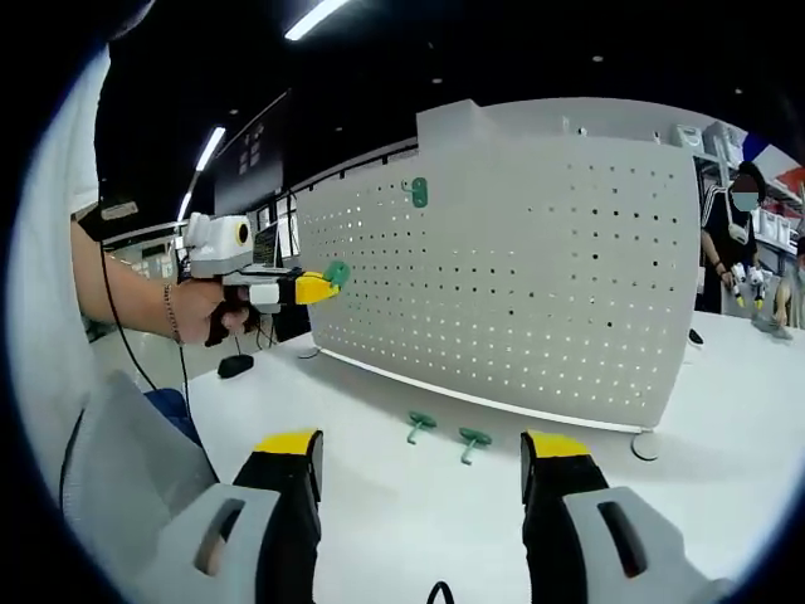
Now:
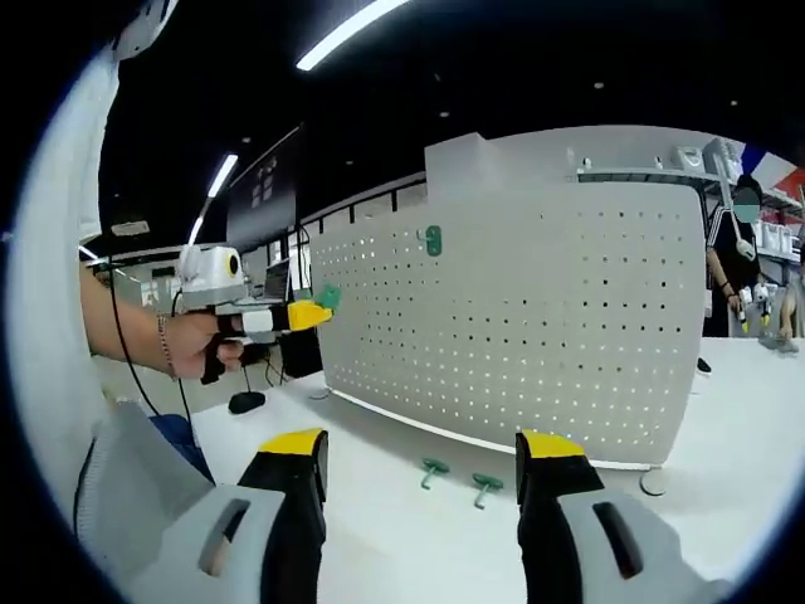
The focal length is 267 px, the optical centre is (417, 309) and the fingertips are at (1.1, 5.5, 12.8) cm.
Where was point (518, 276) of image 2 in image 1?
[508, 226]
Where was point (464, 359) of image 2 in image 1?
[451, 311]
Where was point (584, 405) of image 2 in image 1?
[573, 360]
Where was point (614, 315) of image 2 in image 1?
[604, 268]
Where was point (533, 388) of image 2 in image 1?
[522, 340]
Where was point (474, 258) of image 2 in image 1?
[461, 209]
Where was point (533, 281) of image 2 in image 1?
[522, 233]
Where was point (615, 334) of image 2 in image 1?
[606, 287]
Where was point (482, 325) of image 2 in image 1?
[469, 276]
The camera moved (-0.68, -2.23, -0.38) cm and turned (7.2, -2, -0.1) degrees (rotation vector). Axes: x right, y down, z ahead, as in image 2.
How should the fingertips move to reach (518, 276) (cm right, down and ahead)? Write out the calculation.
Match in image 1: (508, 226)
Lens distortion: too large to triangulate
Depth by eye ≈ 31.6 cm
Right of the camera ≈ 12.8 cm
Down from the camera ≈ -4.2 cm
From the fingertips = (right, down, depth) − fingertips = (12.8, -4.2, 31.6) − (1.1, 5.5, 12.8) = (11.7, -9.7, 18.8) cm
If I closed now, would that point be between the fingertips? no
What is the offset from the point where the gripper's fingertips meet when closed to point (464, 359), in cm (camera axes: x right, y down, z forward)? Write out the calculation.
Match in image 1: (451, 311)
Lens distortion: too large to triangulate
Depth by eye ≈ 38.1 cm
Right of the camera ≈ 7.0 cm
Down from the camera ≈ 7.3 cm
From the fingertips = (right, down, depth) − fingertips = (7.0, 7.3, 38.1) − (1.1, 5.5, 12.8) = (5.9, 1.8, 25.3) cm
If I closed now, would that point be between the fingertips? no
